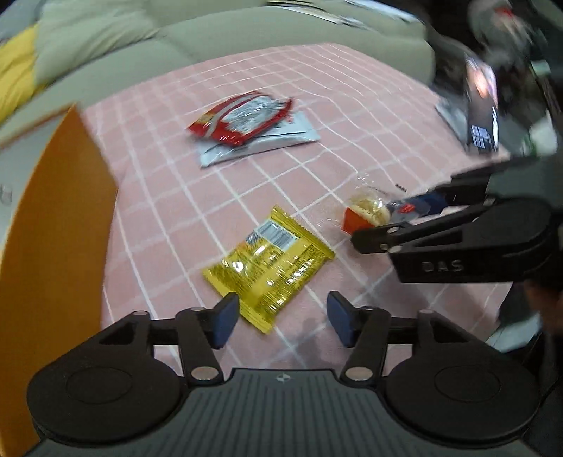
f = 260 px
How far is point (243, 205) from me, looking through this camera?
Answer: 24 centimeters
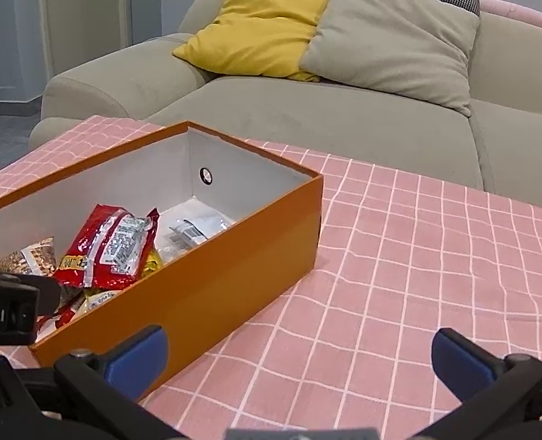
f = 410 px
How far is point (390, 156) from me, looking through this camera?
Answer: 69 centimeters
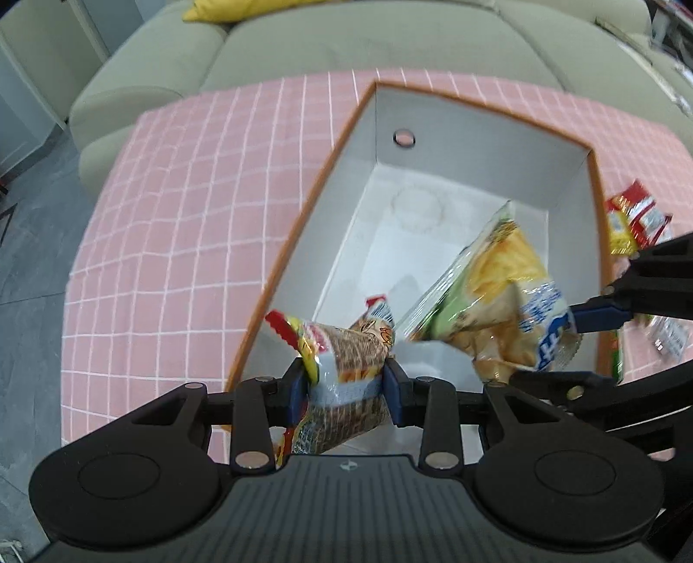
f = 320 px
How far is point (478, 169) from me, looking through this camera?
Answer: 30 centimeters
